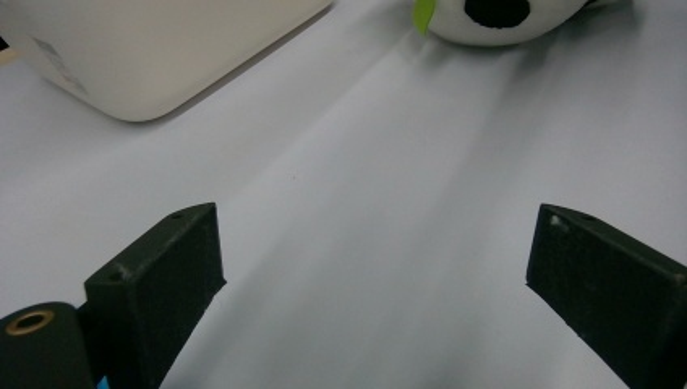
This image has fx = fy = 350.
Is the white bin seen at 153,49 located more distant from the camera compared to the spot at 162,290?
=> Yes
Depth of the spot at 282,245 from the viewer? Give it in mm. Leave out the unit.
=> 179
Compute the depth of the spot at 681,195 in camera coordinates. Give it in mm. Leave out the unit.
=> 183
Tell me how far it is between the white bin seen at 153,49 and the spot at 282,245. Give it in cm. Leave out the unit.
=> 14.8
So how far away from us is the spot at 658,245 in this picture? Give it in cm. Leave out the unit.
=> 16.6
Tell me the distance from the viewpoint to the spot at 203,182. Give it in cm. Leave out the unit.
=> 21.0
